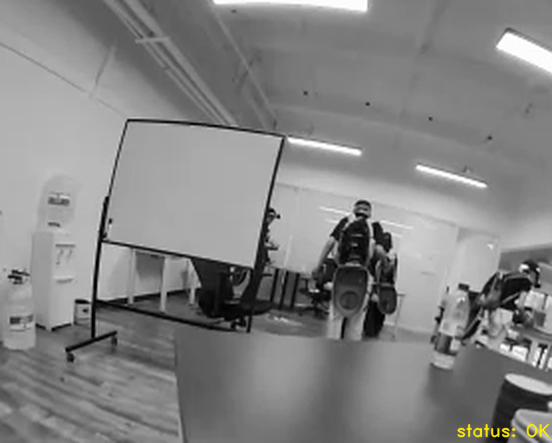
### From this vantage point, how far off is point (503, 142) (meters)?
4.25

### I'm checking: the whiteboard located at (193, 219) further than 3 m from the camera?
no

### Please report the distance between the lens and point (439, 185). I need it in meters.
5.30

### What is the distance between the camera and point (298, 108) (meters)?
5.64

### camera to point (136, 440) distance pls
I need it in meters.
1.18

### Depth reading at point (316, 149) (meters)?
5.94

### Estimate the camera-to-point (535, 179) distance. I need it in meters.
4.34

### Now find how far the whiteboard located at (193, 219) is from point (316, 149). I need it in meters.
4.22

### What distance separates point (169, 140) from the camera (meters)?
2.30

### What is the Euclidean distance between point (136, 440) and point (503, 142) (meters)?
5.93

